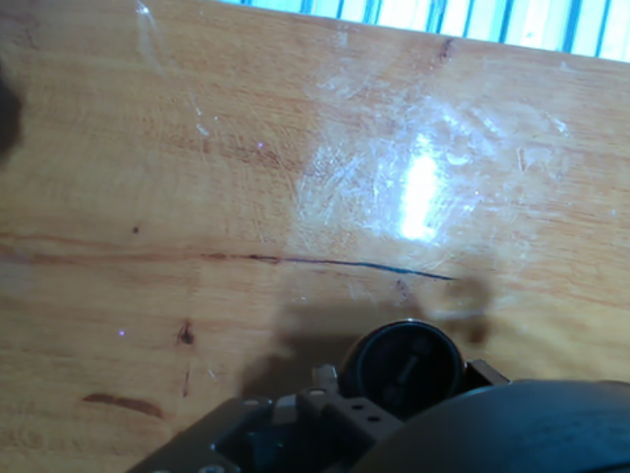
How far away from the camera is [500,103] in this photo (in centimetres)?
41.9

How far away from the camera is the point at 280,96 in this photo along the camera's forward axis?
431mm

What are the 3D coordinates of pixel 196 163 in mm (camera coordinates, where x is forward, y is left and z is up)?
(435, 88, 54)

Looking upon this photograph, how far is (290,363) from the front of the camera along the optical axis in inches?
16.84

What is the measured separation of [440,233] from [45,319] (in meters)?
0.299

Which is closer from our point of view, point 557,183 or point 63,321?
point 557,183

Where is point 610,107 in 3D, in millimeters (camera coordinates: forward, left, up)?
(413, -202, 88)

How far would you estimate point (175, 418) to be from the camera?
434 mm

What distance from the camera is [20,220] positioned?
445 millimetres

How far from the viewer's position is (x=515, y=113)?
0.418 m

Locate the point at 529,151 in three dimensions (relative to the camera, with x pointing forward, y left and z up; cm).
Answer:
(41.7, -14.8, 5.9)

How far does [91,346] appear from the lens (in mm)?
440

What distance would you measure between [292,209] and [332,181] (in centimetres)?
3.5

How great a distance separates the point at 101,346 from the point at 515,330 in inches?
11.76

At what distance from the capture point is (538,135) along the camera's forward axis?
0.416 m

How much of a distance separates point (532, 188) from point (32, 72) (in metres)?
0.376

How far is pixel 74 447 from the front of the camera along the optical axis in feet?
1.441

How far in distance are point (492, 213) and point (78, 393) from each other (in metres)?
0.330

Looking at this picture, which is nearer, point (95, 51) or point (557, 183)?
point (557, 183)

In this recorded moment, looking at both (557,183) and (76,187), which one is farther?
(76,187)

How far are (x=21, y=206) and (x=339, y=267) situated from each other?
0.802 ft
